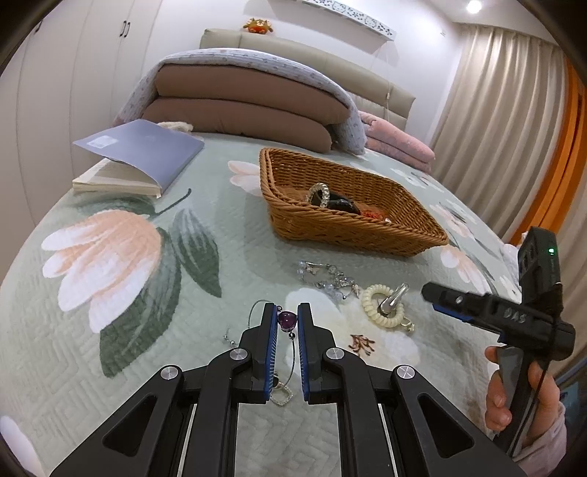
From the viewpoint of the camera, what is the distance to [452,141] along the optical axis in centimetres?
160.1

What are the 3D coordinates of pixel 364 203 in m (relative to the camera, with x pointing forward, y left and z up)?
(0.403, -0.143, 0.089)

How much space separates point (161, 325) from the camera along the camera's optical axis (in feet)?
0.493

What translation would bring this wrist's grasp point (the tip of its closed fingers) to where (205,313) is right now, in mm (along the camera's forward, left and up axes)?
(40, 68, -16)

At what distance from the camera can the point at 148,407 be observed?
0.148ft

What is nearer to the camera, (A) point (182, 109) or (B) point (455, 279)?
(B) point (455, 279)

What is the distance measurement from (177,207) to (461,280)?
19.19 inches

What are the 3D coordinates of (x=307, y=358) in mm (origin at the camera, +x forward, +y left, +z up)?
(74, -7, -38)

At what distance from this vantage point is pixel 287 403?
13.3cm

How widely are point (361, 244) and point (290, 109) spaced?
54.8cm

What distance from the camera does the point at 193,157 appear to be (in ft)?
1.284

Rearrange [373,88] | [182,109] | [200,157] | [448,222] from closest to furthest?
[200,157], [182,109], [448,222], [373,88]

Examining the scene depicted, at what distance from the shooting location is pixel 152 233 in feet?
0.713

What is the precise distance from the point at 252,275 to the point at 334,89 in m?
0.699

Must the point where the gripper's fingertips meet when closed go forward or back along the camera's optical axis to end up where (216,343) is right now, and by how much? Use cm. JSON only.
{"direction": "forward", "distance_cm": 2.4}

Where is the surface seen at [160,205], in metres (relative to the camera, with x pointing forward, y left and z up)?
(0.259, 0.168, 0.060)

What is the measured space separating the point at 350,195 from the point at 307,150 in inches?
14.16

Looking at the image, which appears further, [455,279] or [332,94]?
[332,94]

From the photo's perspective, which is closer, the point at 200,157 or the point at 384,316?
the point at 384,316

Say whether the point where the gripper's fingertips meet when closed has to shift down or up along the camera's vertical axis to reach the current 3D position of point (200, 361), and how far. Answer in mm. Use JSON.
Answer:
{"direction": "down", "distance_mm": 44}

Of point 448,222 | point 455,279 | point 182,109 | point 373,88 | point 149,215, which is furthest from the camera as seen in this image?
point 373,88

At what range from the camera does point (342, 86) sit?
1441 mm

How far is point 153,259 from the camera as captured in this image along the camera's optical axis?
0.634 ft

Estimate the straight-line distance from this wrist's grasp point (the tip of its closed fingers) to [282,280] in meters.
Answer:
0.092

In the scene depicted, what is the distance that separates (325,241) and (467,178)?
2.070 metres

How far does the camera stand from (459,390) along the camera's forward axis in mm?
158

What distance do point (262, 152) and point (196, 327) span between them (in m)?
0.262
